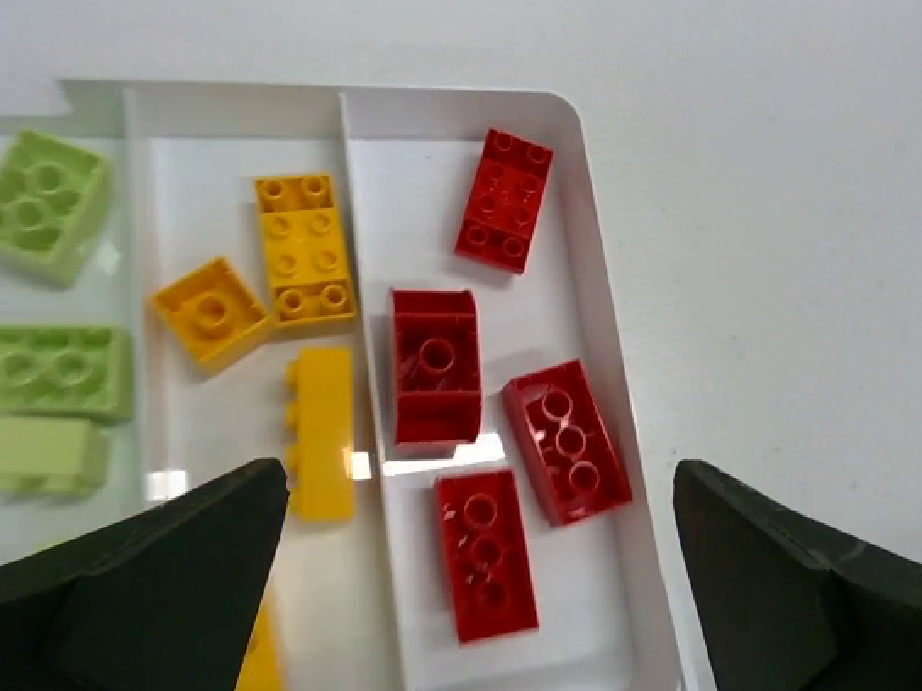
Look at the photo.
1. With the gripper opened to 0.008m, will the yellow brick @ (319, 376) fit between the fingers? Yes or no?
No
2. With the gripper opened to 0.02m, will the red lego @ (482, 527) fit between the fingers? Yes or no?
No
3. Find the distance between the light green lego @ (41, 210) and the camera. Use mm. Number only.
240
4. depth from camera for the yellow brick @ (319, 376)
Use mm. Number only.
242
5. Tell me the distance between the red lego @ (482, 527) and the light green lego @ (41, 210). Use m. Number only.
0.200
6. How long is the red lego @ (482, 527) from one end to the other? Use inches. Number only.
2.4
